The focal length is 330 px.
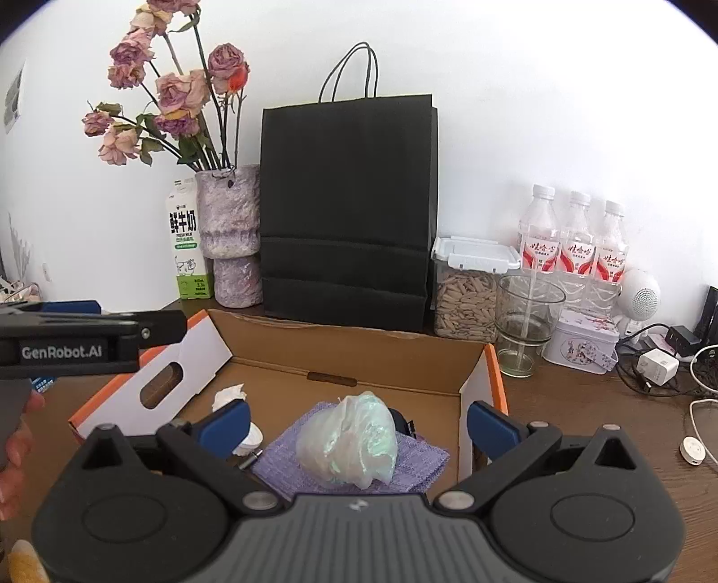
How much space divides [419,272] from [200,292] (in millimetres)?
422

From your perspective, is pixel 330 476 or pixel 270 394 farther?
pixel 270 394

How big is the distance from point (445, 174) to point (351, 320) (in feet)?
0.886

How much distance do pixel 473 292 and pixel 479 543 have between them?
408 mm

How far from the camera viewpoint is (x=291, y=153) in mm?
421

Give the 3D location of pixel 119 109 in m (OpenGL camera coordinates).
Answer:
(-0.444, 0.397, -0.397)

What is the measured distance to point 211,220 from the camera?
47.8 centimetres

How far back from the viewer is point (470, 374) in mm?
334

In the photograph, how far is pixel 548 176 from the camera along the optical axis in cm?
41.6

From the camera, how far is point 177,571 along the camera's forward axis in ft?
0.111

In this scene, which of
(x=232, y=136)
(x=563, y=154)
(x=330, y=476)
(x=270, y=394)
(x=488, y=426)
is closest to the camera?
(x=488, y=426)

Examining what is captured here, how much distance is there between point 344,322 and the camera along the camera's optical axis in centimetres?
49.9

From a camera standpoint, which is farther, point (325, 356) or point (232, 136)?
point (232, 136)

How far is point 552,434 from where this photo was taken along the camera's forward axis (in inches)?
3.04

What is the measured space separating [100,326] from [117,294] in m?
1.003

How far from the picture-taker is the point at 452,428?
1.006ft

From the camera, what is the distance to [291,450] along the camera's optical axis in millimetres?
256

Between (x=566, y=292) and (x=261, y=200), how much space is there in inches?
18.93

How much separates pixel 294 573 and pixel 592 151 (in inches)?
22.89

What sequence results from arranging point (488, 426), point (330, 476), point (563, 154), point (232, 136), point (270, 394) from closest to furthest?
point (488, 426)
point (330, 476)
point (270, 394)
point (563, 154)
point (232, 136)

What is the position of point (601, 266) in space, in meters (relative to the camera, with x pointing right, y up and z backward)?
(0.362, 0.087, -0.398)

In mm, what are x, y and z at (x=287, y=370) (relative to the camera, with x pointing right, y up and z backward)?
(-86, -55, -389)

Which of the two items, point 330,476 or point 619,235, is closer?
point 330,476
